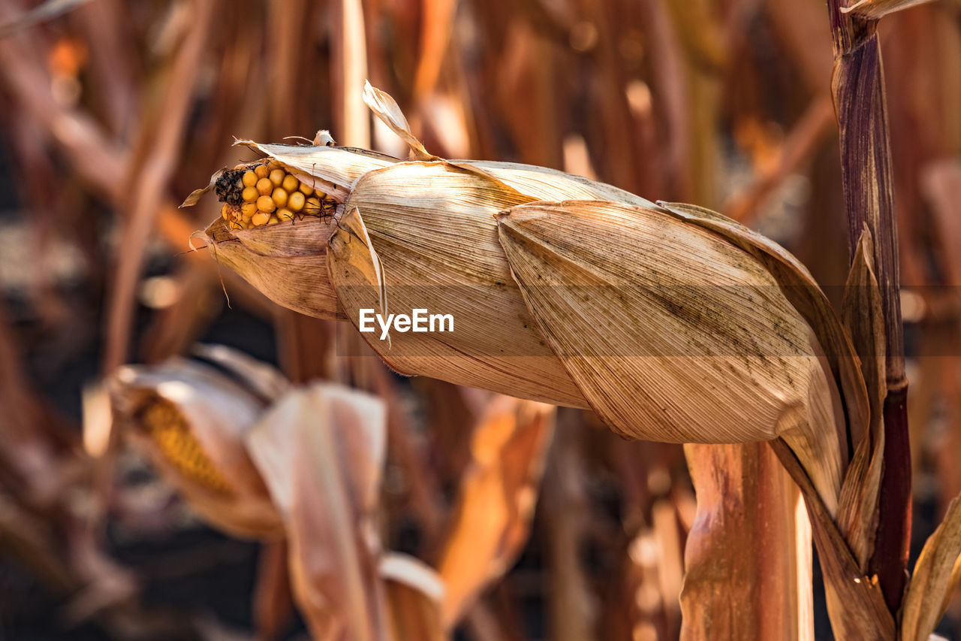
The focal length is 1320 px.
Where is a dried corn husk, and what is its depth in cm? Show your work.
Position in the image: (567, 334)
Opposite edges: (254, 146), (865, 397)
Size in pixels = √((865 - 254)² + (397 - 146)²) = 661 px
Real size ≈ 21.0 cm
Depth = focal length · real size / size in pixels = 1320 · 21.0 / 661 = 41.9 cm
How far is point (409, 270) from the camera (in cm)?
41.3
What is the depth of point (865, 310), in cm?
44.3
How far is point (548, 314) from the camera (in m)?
0.412
